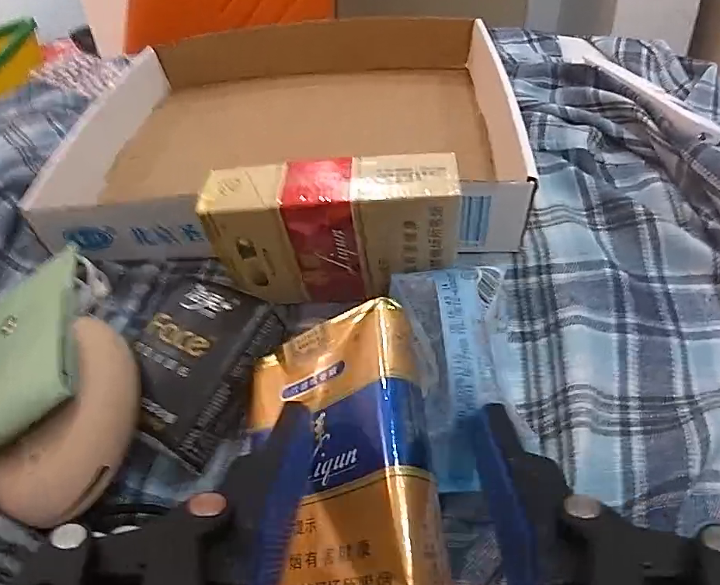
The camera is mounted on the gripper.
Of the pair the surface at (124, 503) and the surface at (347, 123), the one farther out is the surface at (347, 123).
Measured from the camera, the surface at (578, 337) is 6.4 in away.
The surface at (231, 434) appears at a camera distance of 6.1 in.
